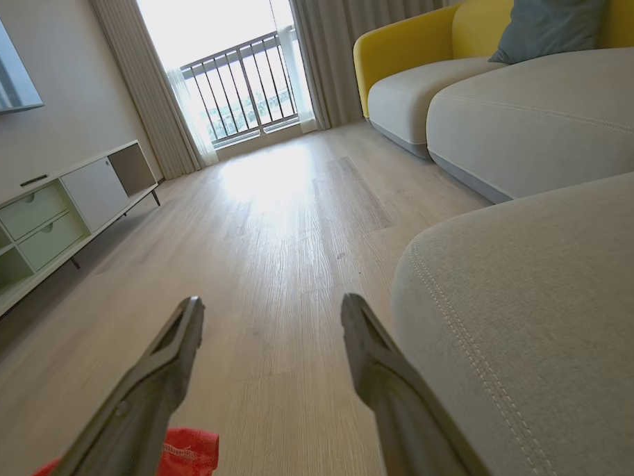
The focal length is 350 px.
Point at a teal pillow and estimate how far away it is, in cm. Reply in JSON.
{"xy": [555, 25], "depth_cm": 115.7}
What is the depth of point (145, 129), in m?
3.440
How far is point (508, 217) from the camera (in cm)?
38.8
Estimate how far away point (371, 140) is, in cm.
234.5
